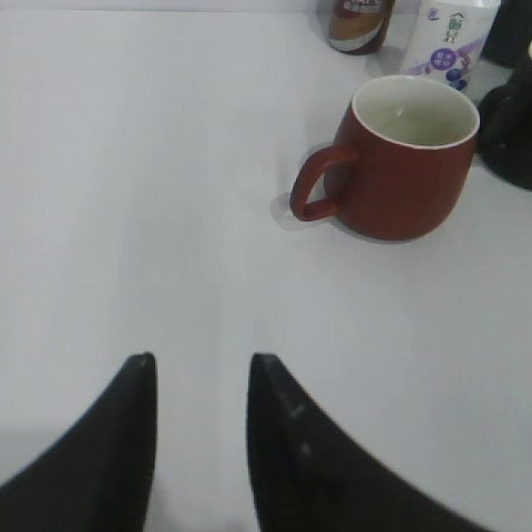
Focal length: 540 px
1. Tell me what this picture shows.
A reddish-brown mug sits on a pale tabletop near a few other containers, with two dark gripper fingers in the foreground.
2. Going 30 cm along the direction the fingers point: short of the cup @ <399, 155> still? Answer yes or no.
No
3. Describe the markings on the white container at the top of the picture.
purple berry-like shapes and printed characters
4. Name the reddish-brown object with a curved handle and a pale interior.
It is a mug.
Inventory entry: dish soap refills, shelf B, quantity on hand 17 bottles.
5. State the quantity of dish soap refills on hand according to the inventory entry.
There are 17 bottles on hand.
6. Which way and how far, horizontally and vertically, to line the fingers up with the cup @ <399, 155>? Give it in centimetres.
Shift it 12.1 cm right and 1.0 cm up.
